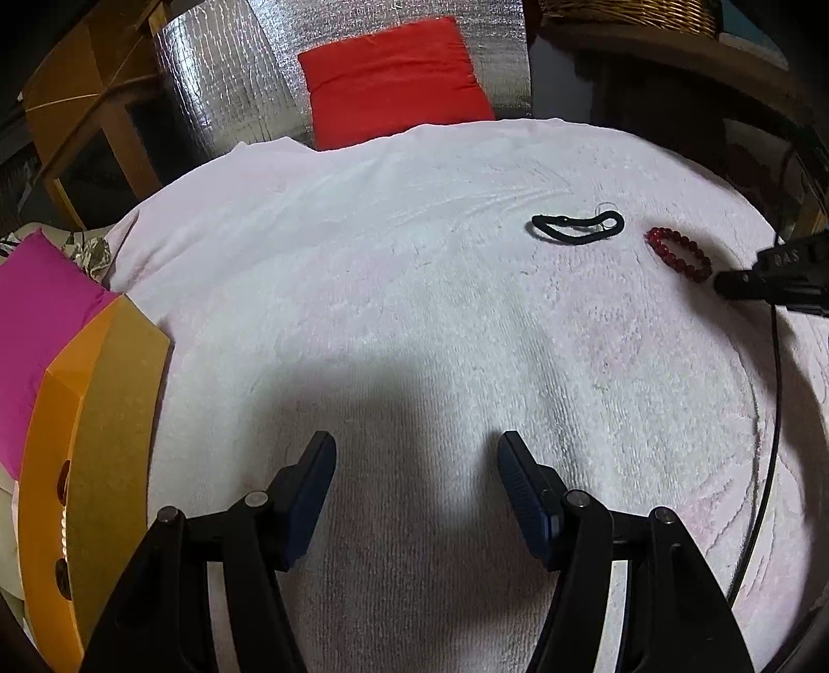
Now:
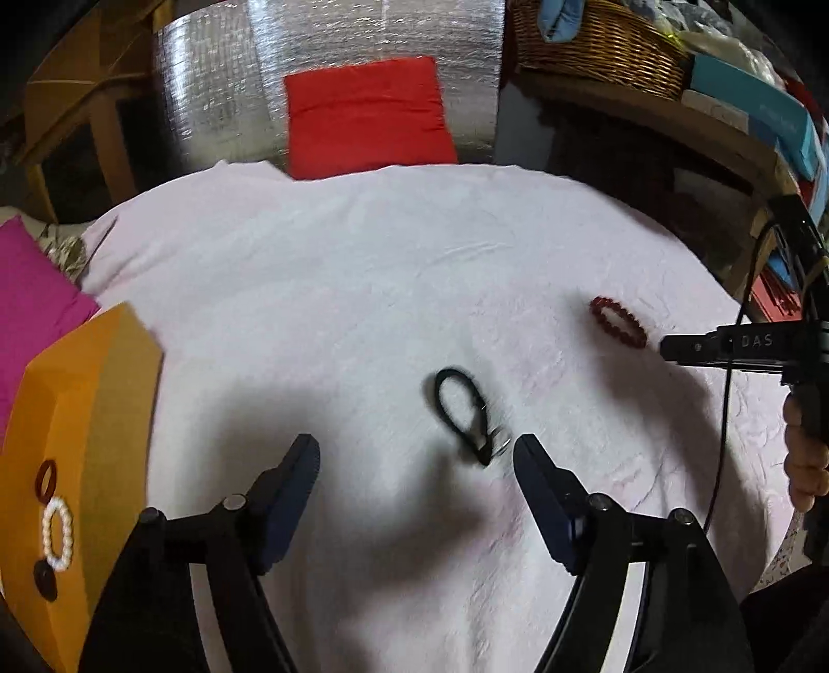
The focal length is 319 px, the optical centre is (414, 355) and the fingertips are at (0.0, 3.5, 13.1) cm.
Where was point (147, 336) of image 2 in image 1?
[153, 326]
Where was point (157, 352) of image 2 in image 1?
[165, 342]
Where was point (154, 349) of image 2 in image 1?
[160, 339]
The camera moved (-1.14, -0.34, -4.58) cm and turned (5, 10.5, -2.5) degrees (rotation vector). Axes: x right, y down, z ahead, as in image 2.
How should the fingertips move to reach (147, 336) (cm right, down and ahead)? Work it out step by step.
Same point in image 1: (153, 326)
Lens distortion: large, but it has little effect on this depth
Without the rotation = (153, 326) rotated by (-5, -10.5, 2.5) degrees = (40, 336)
Disparity in x = 40 - 147 = -107 px
Pixels from centre = 40 - 414 = -374 px
Depth = (focal length · move right - pixels from centre · move ahead) / disparity = (319 · (-1.14) - (-374) · (-4.58)) / (-107) = (-363.66 - 1712.92) / (-107) = -2076.58 / (-107) = 19.4 cm
Right of the camera ≈ -22.0 cm
Down from the camera ≈ -1.6 cm
Offset = (right, down, depth) - fingertips = (-22.0, -1.6, 19.4) - (0.0, 3.5, 13.1) = (-22.0, -5.1, 6.3) cm
Would the fingertips close on that exact spot? no
